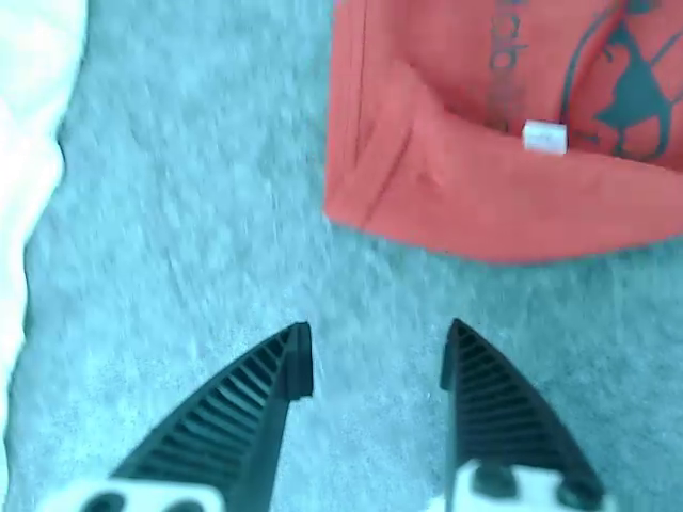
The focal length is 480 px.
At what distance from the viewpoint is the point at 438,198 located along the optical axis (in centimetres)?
21.5

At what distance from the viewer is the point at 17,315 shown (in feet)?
0.907

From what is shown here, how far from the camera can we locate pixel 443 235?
0.719 ft

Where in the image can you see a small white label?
(544, 138)

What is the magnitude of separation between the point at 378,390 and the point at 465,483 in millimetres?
173

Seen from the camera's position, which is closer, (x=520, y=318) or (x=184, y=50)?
(x=520, y=318)

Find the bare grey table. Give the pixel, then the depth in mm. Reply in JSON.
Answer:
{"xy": [191, 245], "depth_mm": 263}

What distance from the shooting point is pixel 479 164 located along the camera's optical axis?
204 mm

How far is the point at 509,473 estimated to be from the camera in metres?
0.078

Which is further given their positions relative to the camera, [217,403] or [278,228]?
[278,228]

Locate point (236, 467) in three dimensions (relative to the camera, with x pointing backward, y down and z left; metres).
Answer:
(-0.087, 0.038, 0.019)

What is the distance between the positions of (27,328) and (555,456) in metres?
0.295

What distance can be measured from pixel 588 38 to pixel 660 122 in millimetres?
50

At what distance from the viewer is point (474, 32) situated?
228 mm

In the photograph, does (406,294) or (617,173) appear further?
(406,294)

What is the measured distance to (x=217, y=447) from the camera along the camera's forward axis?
3.60 inches

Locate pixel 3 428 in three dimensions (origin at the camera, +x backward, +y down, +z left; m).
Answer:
(-0.279, 0.100, 0.196)

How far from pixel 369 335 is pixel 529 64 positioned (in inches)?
5.92

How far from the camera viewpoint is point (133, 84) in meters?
0.267
